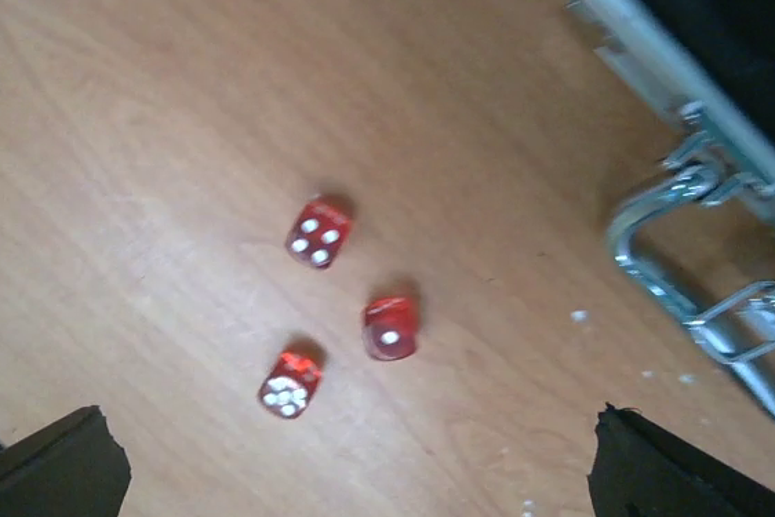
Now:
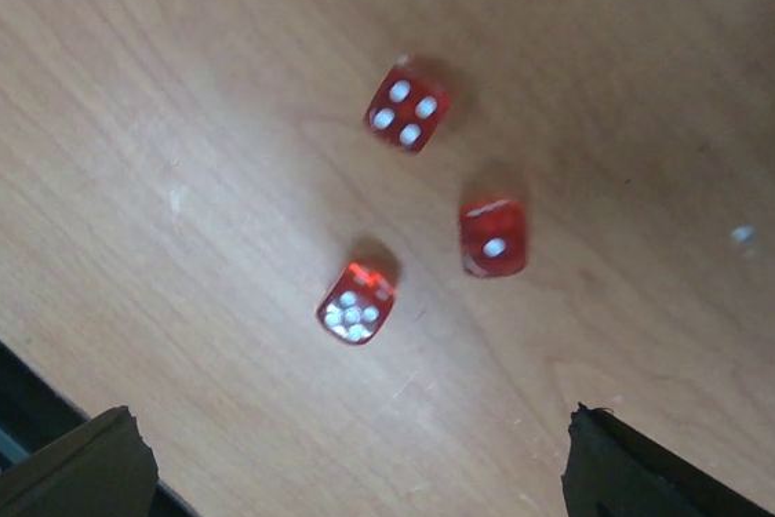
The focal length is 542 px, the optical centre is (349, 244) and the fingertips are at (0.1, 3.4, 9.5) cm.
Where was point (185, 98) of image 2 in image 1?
[148, 228]
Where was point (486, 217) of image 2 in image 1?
[385, 313]
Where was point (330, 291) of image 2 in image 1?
[268, 376]
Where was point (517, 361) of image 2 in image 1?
[423, 425]
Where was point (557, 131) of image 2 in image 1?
[435, 245]
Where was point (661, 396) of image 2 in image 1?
[538, 445]
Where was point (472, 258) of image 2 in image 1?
[377, 345]
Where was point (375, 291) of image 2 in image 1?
[303, 374]
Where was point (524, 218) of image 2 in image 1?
[415, 312]
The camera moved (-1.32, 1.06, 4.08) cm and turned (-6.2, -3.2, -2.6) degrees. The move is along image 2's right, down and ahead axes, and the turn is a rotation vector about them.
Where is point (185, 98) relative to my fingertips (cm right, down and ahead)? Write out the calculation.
In image 1: (148, 228)
Lens distortion: small
Without the rotation = (148, 228) rotated by (6.2, 3.2, 2.6) degrees = (182, 161)
Parallax in y = 161 - 98 = 63 px
Pixels from centre = 161 - 244 = -83 px
Depth = (focal length * move down - pixels from centre * move ahead) / parallax = (542 * 1.06 - (-83) * 4.08) / 63 = (574.52 - (-338.64)) / 63 = 913.16 / 63 = 14.5 cm
Right of the camera = (x - centre x) * depth / focal length = (185 - 349) * 14.5 / 542 = -4.4 cm
Down from the camera = (y - centre y) * depth / focal length = (98 - 244) * 14.5 / 542 = -3.9 cm
Offset = (right, down, depth) - fingertips = (-4.4, -3.9, 14.5) - (0.1, 3.4, 9.5) = (-4.5, -7.3, 5.0) cm
Between the fingers? no
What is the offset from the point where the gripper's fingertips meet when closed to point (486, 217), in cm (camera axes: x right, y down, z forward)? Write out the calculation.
In image 1: (385, 313)
Lens distortion: small
Without the rotation = (385, 313) rotated by (6.2, 3.2, 2.6) degrees = (413, 256)
Parallax in x = 413 - 486 = -73 px
Pixels from centre = 413 - 349 = 64 px
Depth = (focal length * move right - pixels from centre * move ahead) / parallax = (542 * (-1.32) - 64 * 4.08) / (-73) = (-715.44 - 261.12) / (-73) = -976.56 / (-73) = 13.4 cm
Right of the camera = (x - centre x) * depth / focal length = (486 - 349) * 13.4 / 542 = 3.4 cm
Down from the camera = (y - centre y) * depth / focal length = (217 - 244) * 13.4 / 542 = -0.7 cm
Offset = (right, down, depth) - fingertips = (3.4, -0.7, 13.4) - (0.1, 3.4, 9.5) = (3.3, -4.1, 3.9) cm
Between the fingers? no
